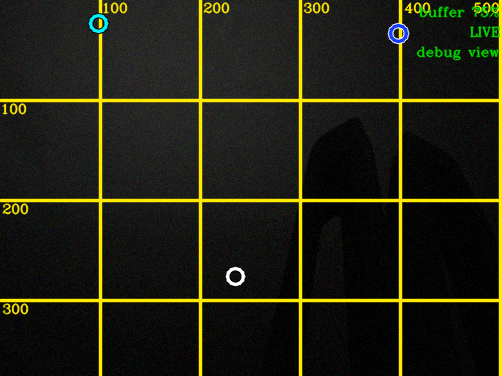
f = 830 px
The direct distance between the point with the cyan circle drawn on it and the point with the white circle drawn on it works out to 17.8cm.
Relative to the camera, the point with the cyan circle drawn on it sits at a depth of 48.8cm.
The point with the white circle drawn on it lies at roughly 41.0cm from the camera.
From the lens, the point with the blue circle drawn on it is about 45.5cm away.
